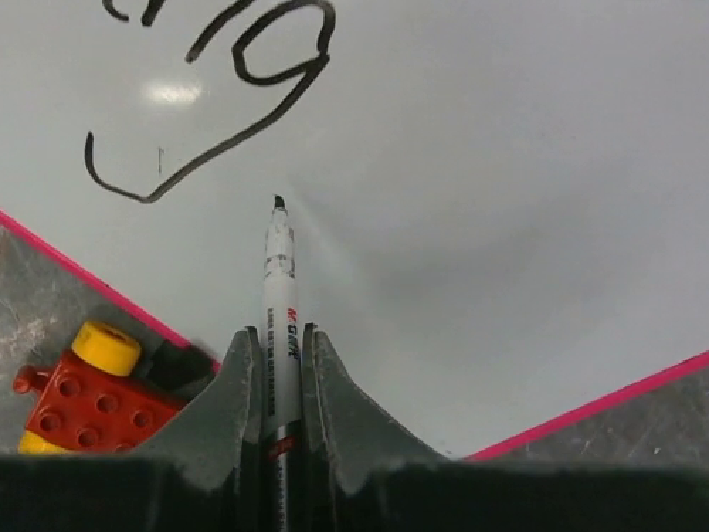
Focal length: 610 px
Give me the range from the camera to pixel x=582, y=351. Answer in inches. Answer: 8.9in
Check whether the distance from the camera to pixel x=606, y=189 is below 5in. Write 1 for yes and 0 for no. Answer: 0
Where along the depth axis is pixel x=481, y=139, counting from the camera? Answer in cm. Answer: 18.0cm
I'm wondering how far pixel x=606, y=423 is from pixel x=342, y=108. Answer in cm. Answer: 28.2cm
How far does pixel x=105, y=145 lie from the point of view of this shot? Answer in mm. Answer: 195mm
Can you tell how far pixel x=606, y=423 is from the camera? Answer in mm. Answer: 373mm
